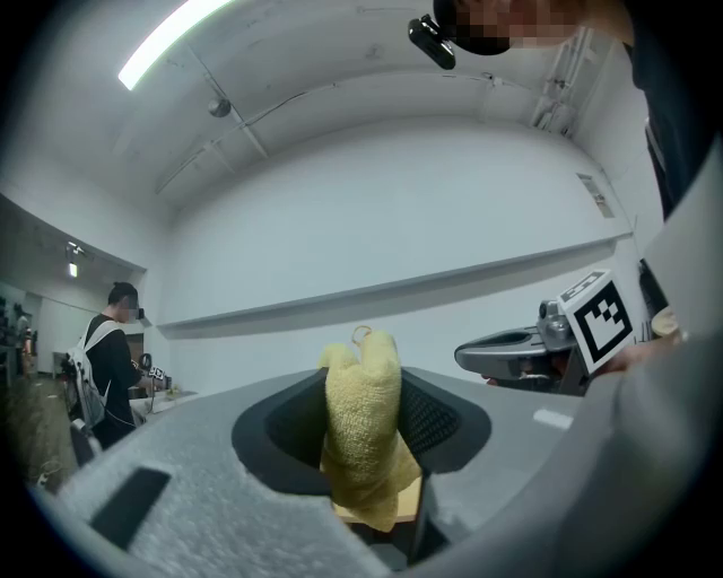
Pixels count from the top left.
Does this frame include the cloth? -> yes
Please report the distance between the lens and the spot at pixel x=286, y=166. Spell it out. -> one hundred twenty-eight centimetres
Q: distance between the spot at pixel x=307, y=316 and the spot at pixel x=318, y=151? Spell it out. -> one hundred thirty-nine centimetres
